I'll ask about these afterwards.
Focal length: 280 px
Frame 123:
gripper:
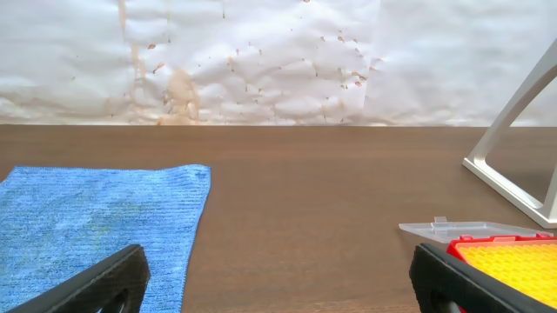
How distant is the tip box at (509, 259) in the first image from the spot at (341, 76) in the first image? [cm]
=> 44.6 centimetres
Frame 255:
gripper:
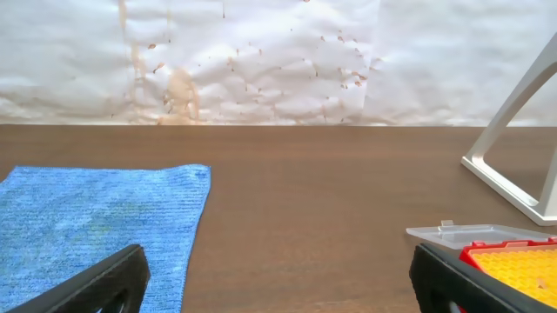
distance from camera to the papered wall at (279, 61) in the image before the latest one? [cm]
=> 57.7 centimetres
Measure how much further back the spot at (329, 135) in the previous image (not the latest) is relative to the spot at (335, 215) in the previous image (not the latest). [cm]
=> 22.0 centimetres
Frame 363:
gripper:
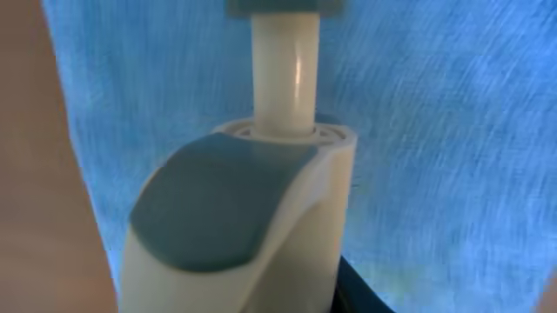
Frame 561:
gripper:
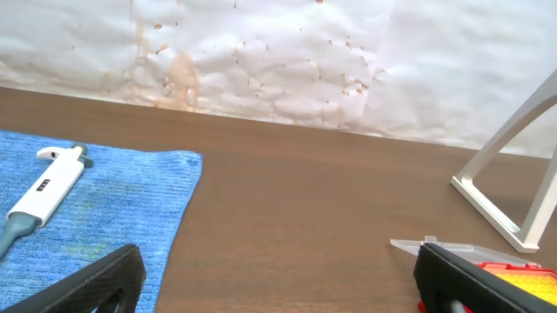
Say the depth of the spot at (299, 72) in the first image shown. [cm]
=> 59.0 centimetres
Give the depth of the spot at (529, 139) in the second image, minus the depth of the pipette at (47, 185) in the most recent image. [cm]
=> 30.4 centimetres
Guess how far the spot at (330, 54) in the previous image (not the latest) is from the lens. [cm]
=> 13.6 centimetres
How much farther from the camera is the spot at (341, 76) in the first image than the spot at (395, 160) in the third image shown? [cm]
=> 45.2 centimetres
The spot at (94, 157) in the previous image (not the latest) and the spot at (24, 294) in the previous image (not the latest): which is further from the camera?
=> the spot at (24, 294) in the previous image (not the latest)
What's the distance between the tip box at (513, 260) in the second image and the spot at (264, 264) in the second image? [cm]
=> 23.0 centimetres
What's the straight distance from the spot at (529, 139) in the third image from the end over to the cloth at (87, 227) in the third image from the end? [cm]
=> 84.9 centimetres
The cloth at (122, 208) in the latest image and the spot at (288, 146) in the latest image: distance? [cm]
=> 30.2 centimetres
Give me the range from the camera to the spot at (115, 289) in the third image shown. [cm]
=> 25.7 centimetres
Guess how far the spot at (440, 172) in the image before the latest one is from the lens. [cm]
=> 14.6 centimetres
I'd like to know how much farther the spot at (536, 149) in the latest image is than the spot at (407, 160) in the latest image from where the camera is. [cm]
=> 13.2 centimetres
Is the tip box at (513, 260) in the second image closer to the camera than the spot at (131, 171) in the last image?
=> yes
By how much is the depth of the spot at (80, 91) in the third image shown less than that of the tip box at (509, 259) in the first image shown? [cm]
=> 6.7 centimetres
